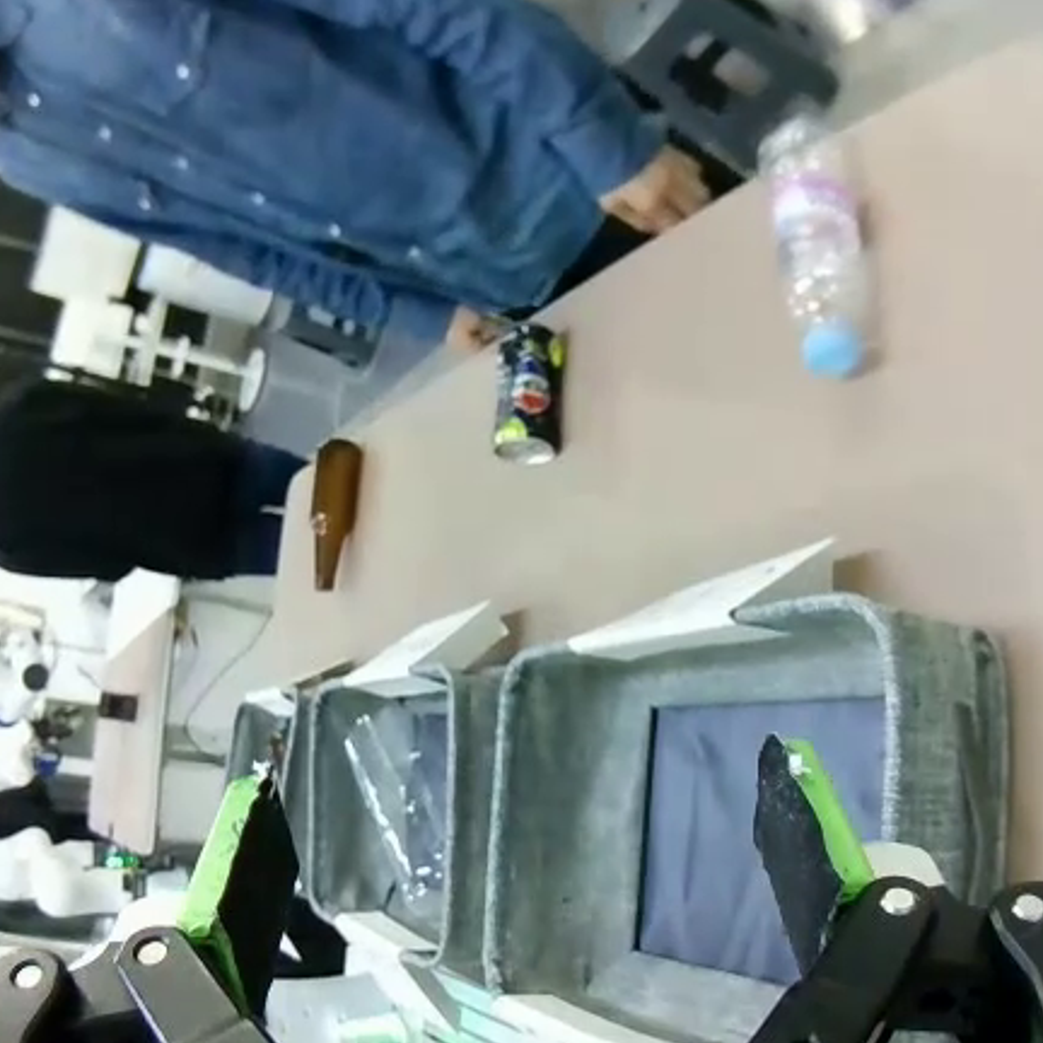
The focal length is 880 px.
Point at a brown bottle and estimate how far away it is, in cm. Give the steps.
Position in the image: (334, 517)
Edge pixels: (321, 590), (340, 439)
Span in the image = sqrt((340 - 321)**2 + (590 - 439)**2) = 152 px
Real span ~ 19.3 cm
Distance = focal length * real span / span in the image = 880 * 19.3 / 152 = 111.7 cm
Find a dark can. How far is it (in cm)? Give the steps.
Position in the image: (532, 397)
Edge pixels: (527, 464), (532, 324)
Span in the image = sqrt((532 - 527)**2 + (464 - 324)**2) = 140 px
Real span ~ 12.0 cm
Distance = focal length * real span / span in the image = 880 * 12.0 / 140 = 75.4 cm
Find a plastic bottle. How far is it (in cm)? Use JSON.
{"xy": [812, 247], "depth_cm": 46.2}
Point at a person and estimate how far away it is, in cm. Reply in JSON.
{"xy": [319, 124], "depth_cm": 64.5}
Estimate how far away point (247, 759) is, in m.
1.11
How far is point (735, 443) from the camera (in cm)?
55.3
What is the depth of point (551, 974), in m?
0.52
